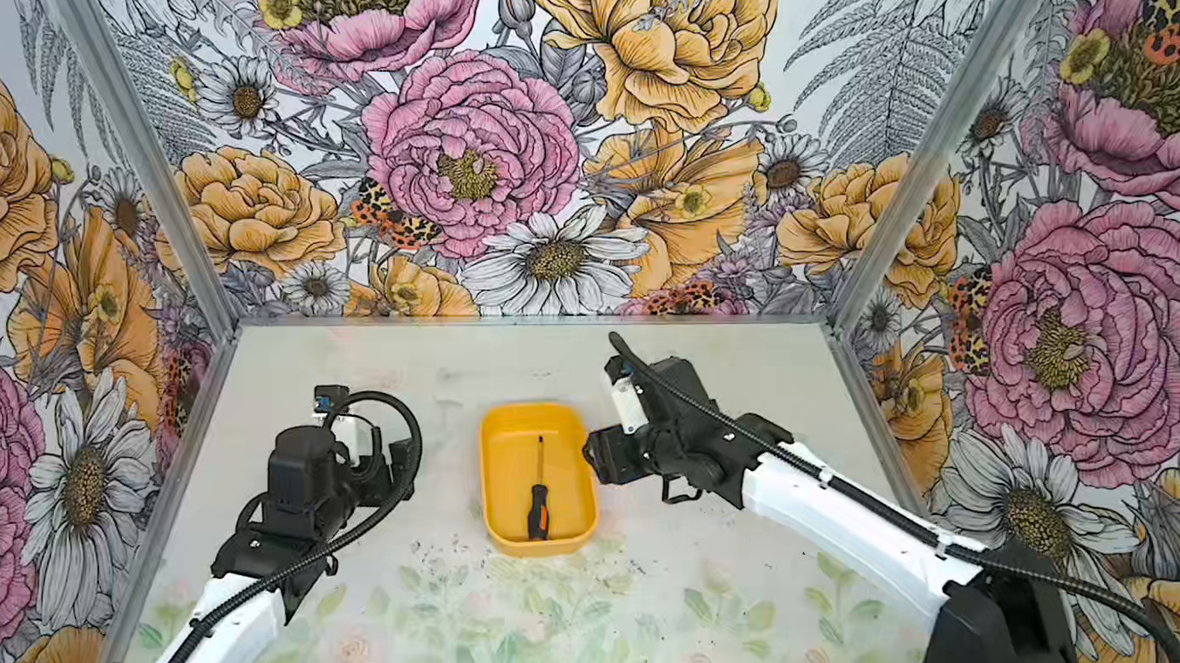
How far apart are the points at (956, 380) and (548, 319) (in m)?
0.681
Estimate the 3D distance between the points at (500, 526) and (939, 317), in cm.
75.6
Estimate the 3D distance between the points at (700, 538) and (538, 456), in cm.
27.3
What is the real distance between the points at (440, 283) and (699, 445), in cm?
72.0
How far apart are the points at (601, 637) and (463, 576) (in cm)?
20.6
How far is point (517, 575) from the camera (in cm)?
91.8
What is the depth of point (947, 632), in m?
0.435
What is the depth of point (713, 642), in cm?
86.0
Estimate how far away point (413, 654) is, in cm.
85.1
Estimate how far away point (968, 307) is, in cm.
94.5
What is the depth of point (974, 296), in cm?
93.6
